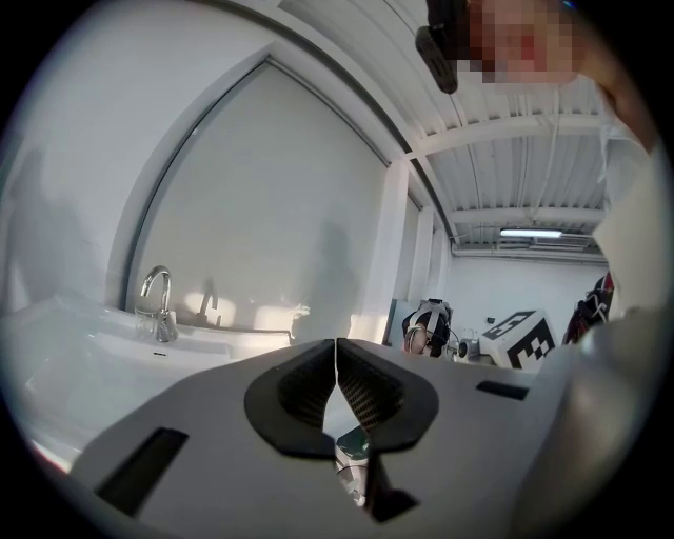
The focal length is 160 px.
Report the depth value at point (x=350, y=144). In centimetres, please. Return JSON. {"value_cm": 111.7}
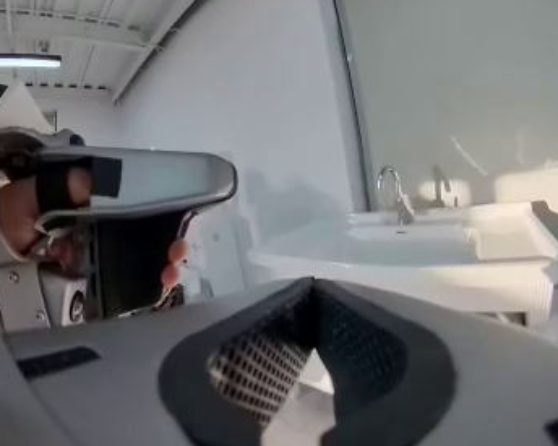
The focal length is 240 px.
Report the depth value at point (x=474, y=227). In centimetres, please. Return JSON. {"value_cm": 69.1}
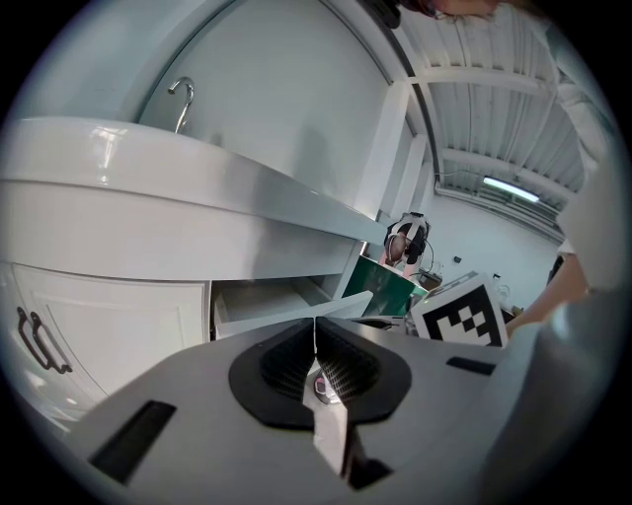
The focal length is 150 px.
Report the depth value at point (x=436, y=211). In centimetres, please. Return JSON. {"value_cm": 297.6}
